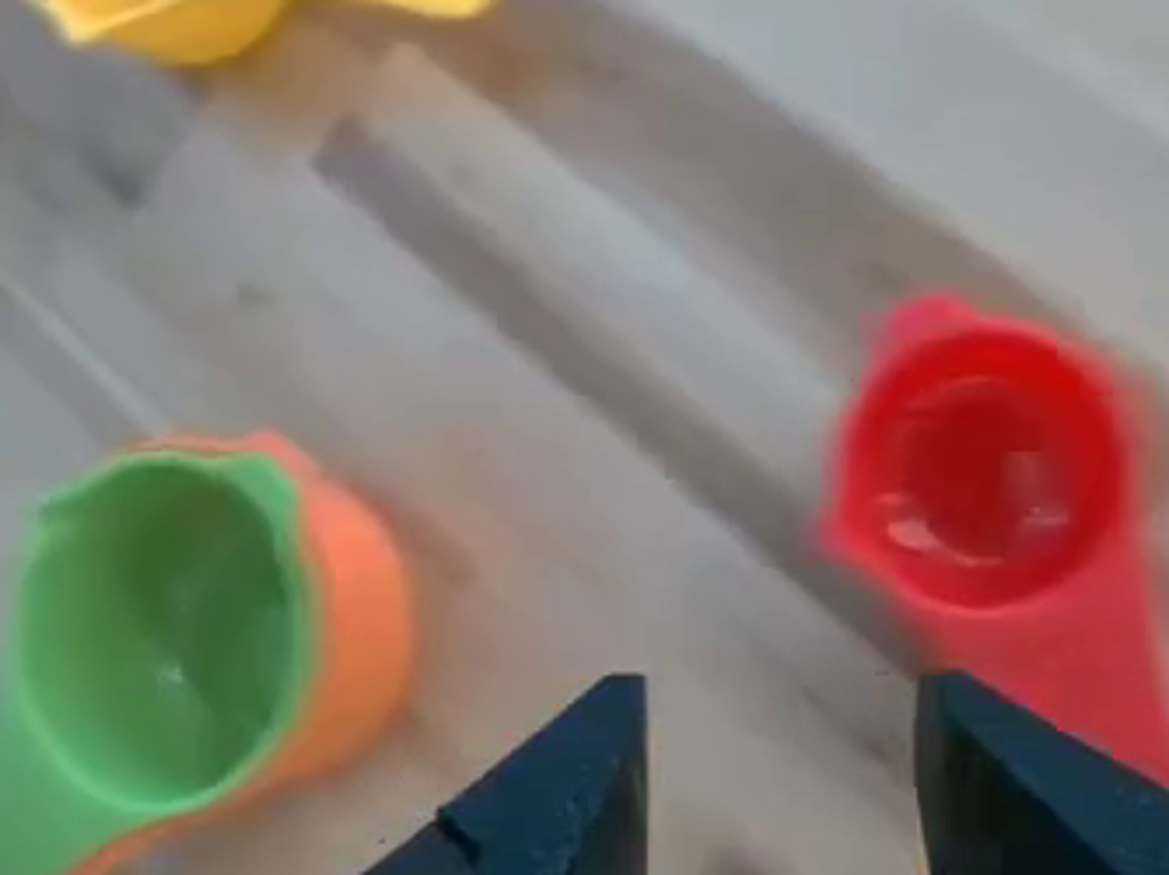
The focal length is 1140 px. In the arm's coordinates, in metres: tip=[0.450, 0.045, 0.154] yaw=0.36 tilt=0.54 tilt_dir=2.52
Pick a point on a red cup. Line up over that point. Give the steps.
Red cup: at (981, 488)
Where the gripper would land: (958, 667)
Gap right in the image ≈ 0.006 m
Gap up in the image ≈ 0.039 m
Image right, in the arm's axes = (cos(yaw), sin(yaw)) = (cos(0.36), sin(0.36)) = (0.936, 0.352)
Image up, in the arm's axes = (-sin(yaw), cos(yaw)) = (-0.352, 0.936)
Move = gap right × image right + gap up × image up = 0.006 × (0.936, 0.352) + 0.039 × (-0.352, 0.936) = (-0.008, 0.039) m
New position = tip + move = (0.450, 0.045) + (-0.008, 0.039) = (0.442, 0.084) m
Distance to move = √((-0.008)² + 0.039²) = 0.040 m
Lined up before moving (within 0.02 m)? 0.040 ≥ 0.02, so no
